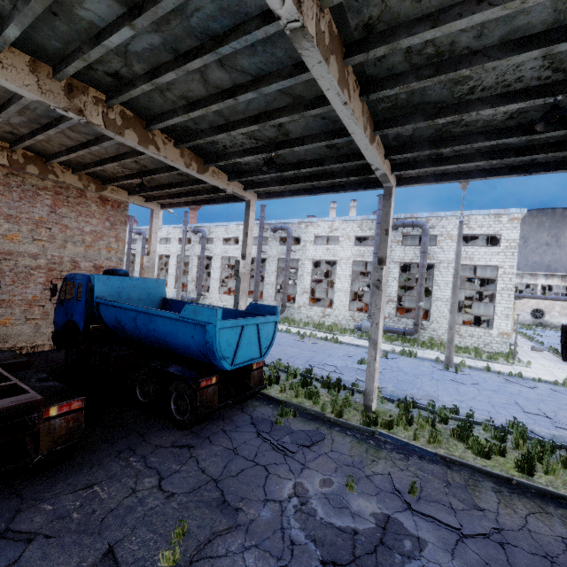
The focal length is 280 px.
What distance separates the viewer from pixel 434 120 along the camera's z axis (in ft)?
20.9

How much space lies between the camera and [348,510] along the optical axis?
5.17 metres

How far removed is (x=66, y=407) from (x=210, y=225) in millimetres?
35632

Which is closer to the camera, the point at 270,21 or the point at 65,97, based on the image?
the point at 270,21

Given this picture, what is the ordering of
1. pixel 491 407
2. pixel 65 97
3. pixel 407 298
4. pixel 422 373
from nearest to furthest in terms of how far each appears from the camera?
pixel 65 97 < pixel 491 407 < pixel 422 373 < pixel 407 298

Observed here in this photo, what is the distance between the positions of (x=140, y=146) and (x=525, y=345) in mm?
35988

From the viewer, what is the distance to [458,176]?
893cm

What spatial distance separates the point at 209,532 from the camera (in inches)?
174

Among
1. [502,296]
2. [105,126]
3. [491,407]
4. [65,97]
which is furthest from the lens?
[502,296]

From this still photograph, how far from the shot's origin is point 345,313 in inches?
1135

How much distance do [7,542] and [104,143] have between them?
33.4 ft

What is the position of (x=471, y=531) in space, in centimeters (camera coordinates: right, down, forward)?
(325, 427, 489)

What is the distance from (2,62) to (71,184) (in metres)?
8.11

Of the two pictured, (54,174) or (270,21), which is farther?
(54,174)

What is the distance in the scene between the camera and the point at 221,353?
695cm

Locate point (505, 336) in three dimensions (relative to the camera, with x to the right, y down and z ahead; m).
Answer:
(17.34, 4.12, 22.16)

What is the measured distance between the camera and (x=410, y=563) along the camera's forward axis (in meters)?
4.25

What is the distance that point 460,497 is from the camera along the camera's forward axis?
5734mm

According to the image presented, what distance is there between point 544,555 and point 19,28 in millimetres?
12545

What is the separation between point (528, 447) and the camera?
7.51 metres

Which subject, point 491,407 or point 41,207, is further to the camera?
point 41,207

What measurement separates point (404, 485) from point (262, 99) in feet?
30.2

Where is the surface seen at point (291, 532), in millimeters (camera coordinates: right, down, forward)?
(137, 4051, 4605)
